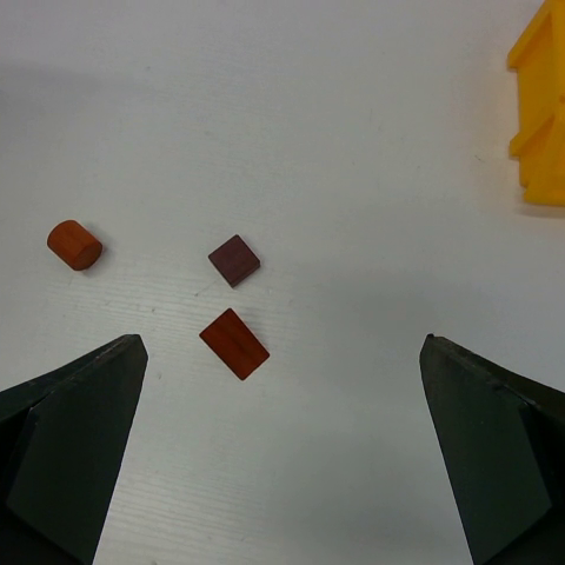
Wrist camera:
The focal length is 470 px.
**Which direction, right or left as seen by the camera, moves the round block near (x=75, y=246) horizontally farther from the reddish-brown wooden block near (x=227, y=336)?**
Left.

**Suppose the frame were flipped horizontally; would the round block near (x=75, y=246) then be rightward of the reddish-brown wooden block near (x=227, y=336)?**
Yes.

